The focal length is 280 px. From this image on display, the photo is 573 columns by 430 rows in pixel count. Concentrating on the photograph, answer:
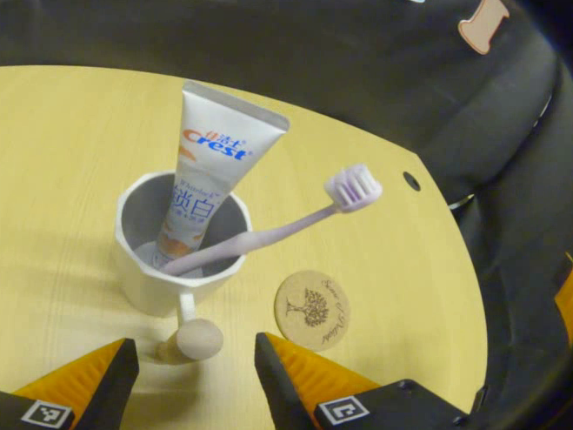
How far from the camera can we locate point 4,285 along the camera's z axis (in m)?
0.129

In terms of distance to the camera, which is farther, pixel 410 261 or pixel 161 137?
pixel 410 261

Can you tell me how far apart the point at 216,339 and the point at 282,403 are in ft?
0.150

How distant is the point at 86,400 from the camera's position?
58mm

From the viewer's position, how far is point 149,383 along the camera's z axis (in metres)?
0.158

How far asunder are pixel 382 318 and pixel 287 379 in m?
0.263

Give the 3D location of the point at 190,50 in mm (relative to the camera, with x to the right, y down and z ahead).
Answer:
(-132, -315, 370)

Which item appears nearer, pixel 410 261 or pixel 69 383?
pixel 69 383

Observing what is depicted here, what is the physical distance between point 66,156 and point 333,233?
1.109ft

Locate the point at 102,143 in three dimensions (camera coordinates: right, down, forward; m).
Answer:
(-0.206, -0.099, 0.259)

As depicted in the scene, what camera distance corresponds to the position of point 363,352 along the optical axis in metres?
0.279

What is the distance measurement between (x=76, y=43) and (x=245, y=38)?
0.965ft

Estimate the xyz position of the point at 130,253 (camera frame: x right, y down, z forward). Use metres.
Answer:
(-0.073, 0.022, 0.116)

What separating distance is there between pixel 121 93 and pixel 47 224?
271 mm

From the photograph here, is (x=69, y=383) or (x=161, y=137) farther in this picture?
(x=161, y=137)

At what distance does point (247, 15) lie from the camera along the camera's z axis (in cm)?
33.1

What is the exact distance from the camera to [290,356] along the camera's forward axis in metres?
0.121

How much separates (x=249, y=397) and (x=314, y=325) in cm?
10.3

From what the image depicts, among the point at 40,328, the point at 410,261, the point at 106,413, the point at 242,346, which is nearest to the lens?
the point at 106,413

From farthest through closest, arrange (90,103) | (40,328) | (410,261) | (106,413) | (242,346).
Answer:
(410,261)
(90,103)
(242,346)
(40,328)
(106,413)

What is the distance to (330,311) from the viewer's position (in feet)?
0.938

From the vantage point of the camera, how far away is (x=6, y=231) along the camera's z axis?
150 mm

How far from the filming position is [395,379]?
0.279 metres
